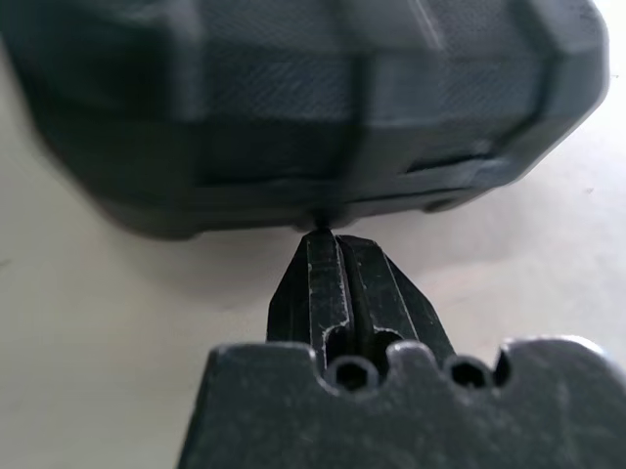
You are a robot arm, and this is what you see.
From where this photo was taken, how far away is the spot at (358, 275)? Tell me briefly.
In camera coordinates, the spot at (358, 275) has a depth of 0.073 m.
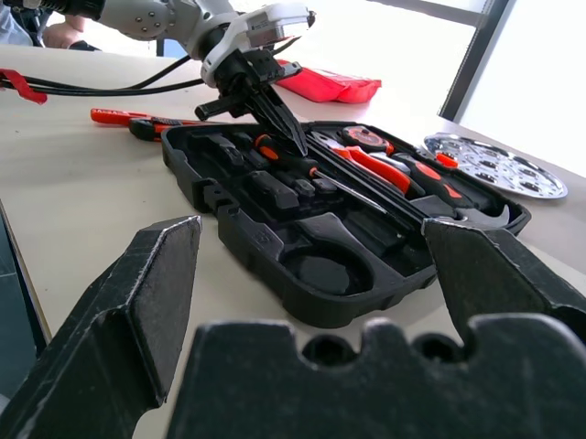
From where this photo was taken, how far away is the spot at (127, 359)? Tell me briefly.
In camera coordinates, the spot at (127, 359) has a depth of 0.061 m.
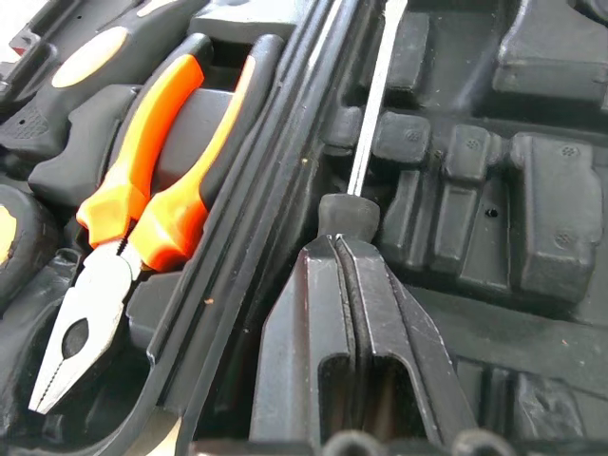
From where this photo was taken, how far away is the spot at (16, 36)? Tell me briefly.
In camera coordinates, the spot at (16, 36) has a depth of 0.166 m.
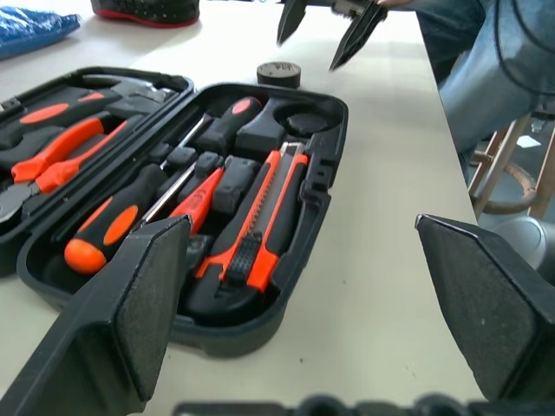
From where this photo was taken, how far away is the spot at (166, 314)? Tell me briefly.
In camera coordinates, the spot at (166, 314) has a depth of 0.081 m.
